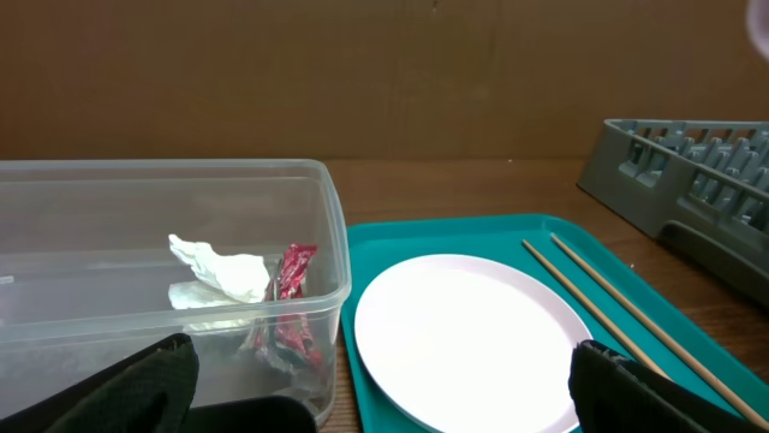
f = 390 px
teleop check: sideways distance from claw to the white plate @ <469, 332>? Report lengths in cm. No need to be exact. Right: 7 centimeters.
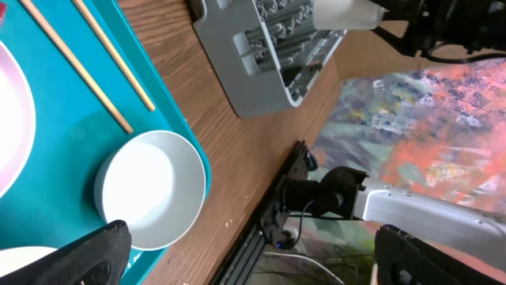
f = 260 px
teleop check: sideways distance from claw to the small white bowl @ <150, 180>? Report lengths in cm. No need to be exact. Left: 12 centimeters.
